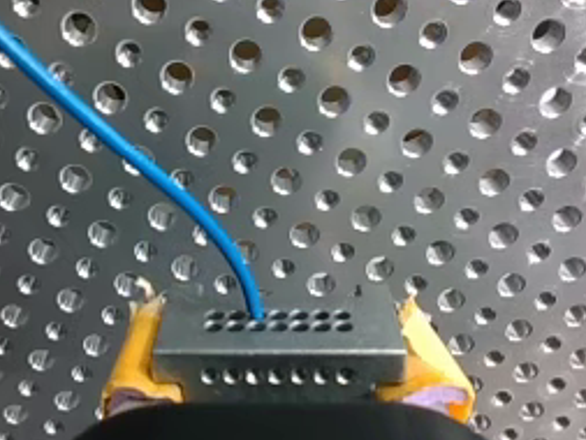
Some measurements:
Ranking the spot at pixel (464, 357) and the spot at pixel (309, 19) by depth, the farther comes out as the spot at pixel (464, 357).
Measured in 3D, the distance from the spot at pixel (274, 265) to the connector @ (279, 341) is 0.116 m.
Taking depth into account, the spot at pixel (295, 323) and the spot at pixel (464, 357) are 0.151 m apart.
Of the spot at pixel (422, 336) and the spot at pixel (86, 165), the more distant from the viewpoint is the spot at pixel (86, 165).
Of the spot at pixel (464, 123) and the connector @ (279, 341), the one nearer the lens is the connector @ (279, 341).
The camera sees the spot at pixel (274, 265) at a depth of 0.228 m.
